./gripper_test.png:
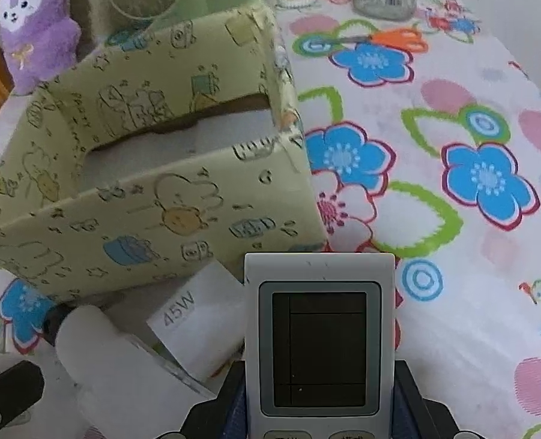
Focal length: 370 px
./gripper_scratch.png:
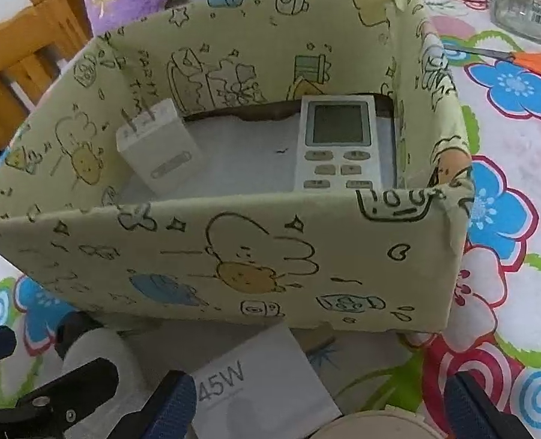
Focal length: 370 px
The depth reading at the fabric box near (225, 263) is 0.106 m.
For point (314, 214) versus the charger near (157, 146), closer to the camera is point (314, 214).
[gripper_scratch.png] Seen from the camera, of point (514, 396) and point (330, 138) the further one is point (330, 138).
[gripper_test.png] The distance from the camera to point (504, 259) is 0.206 m.
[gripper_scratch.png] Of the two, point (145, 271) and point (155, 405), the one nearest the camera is point (155, 405).
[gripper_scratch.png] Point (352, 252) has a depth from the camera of 0.091 m.
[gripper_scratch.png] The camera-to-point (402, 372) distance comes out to 0.144 m.
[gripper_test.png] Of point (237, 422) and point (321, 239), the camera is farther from point (321, 239).
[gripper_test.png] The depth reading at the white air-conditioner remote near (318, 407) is 0.094 m.
